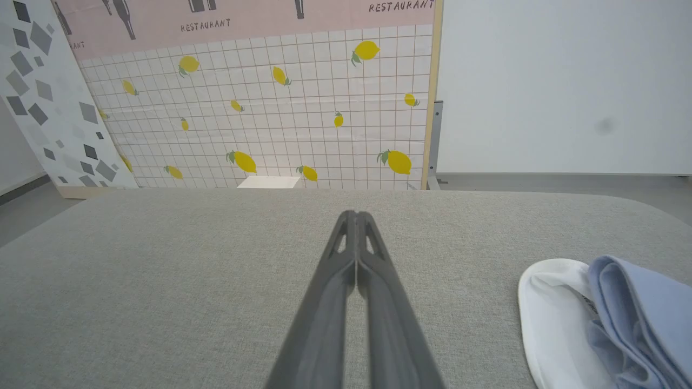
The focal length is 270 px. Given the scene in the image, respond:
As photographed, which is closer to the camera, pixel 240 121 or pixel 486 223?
pixel 486 223

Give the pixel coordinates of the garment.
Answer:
(621, 319)

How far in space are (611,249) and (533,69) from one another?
772mm

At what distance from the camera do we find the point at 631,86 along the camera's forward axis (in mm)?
800

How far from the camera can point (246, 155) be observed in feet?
3.183

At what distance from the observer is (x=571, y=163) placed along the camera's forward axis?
0.953 m

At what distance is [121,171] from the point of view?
1.109 meters

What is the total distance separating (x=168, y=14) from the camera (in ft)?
2.512

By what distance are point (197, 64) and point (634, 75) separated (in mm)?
1378

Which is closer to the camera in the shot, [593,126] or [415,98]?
[415,98]

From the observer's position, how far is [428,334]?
219 millimetres

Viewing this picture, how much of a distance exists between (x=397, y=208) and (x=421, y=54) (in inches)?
21.16

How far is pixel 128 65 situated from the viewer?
86.8cm

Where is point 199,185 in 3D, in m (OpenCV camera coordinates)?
(-0.593, -0.034, 1.076)

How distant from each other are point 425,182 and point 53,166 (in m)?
1.640

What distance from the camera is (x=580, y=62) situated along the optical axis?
31.38 inches

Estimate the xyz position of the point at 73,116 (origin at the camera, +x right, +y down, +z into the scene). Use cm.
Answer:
(-107.8, -30.4, 100.5)

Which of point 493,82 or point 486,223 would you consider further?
point 493,82
